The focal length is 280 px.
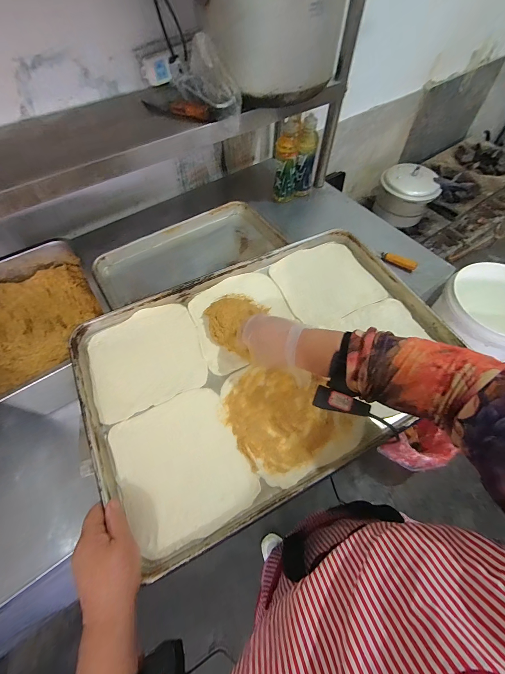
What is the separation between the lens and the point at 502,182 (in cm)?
175.9

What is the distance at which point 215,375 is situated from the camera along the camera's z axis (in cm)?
47.3

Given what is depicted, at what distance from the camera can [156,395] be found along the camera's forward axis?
459 millimetres

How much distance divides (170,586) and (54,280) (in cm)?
118.4

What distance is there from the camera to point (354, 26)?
677 millimetres

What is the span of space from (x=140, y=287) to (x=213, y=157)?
0.663 m

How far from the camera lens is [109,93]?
724 millimetres

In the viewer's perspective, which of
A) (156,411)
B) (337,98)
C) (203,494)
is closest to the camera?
(203,494)

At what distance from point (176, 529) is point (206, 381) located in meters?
0.206

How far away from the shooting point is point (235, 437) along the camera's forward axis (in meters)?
0.426

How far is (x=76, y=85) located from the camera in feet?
2.246

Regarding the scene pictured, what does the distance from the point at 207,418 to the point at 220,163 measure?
0.965 metres

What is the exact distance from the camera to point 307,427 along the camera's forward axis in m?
0.429

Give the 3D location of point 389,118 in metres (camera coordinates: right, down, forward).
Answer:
(0.688, -1.095, 1.412)

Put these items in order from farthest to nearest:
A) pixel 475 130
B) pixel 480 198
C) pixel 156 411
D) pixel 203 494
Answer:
pixel 475 130 > pixel 480 198 > pixel 156 411 > pixel 203 494

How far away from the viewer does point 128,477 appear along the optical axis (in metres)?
0.393

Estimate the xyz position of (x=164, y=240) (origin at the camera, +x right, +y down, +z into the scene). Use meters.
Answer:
(-0.210, -0.229, 0.673)

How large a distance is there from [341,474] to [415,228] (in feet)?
4.367

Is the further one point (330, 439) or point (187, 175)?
point (187, 175)

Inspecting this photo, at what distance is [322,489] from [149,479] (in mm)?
1014

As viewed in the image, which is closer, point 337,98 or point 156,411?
point 156,411

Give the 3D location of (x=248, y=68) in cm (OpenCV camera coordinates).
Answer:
(-0.9, -59.8, 62.9)

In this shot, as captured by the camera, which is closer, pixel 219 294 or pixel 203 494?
pixel 203 494
